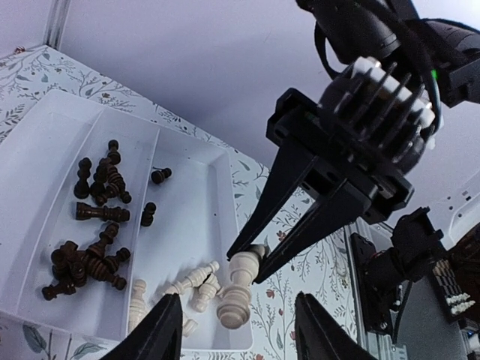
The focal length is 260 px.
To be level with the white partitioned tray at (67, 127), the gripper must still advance 21.2 cm.
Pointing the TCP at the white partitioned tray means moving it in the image up.
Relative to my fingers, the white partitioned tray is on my left.
